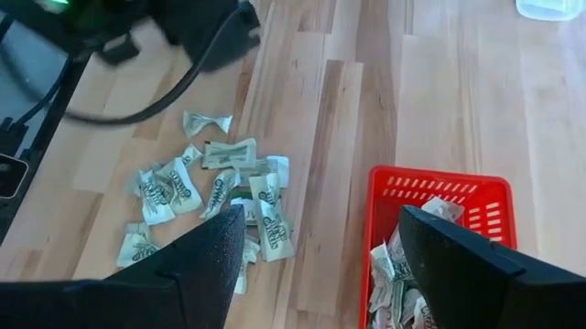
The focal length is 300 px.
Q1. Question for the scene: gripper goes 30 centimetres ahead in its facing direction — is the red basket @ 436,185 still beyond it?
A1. no

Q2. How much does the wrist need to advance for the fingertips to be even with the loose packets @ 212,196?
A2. Close to 17.9 centimetres.

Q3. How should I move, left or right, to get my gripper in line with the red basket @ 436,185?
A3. The answer is right.

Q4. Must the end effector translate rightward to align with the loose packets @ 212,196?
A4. no

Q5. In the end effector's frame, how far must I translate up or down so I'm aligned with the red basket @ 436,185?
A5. In the gripper frame, the vertical correction needed to align with the red basket @ 436,185 is 5.3 centimetres down.

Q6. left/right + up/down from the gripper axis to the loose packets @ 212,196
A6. You'd move 9.8 centimetres to the left and 8.2 centimetres down.

